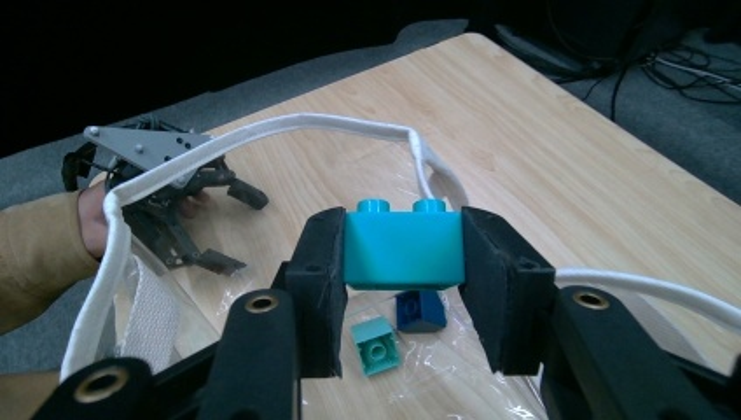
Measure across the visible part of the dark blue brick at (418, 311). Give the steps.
Physical span ≈ 4.0 cm
Edge pixels: (397, 311), (443, 311)
Span in the image = 443 - 397 = 46 px
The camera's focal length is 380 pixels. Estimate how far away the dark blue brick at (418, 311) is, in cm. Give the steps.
Depth = focal length × physical span / span in the image = 380 × 4.0 / 46 = 33.0 cm
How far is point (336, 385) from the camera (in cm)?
30.6
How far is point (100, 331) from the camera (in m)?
0.14
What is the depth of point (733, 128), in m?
1.37
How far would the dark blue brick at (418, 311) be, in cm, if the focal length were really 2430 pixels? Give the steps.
Depth = focal length × physical span / span in the image = 2430 × 4.0 / 46 = 211.3 cm
